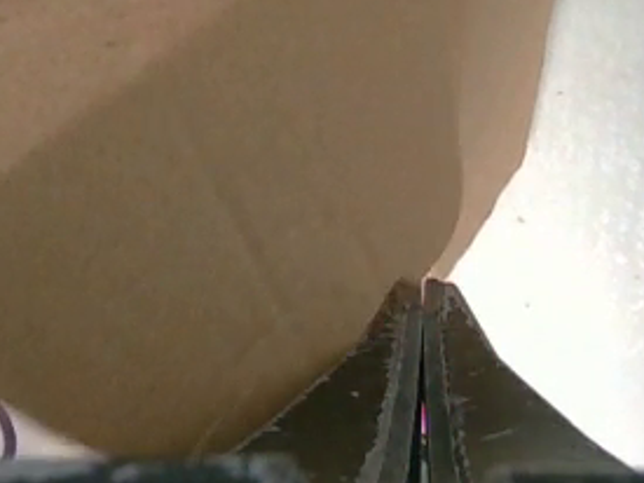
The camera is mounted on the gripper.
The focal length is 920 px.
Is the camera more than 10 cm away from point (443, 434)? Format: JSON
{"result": false}
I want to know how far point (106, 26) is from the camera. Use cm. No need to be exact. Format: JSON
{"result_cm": 10}
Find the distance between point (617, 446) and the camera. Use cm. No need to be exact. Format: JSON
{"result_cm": 29}
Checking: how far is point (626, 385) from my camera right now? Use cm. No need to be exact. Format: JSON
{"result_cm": 26}
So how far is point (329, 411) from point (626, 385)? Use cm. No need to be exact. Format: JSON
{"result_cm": 19}
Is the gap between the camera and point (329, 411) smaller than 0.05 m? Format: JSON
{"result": false}
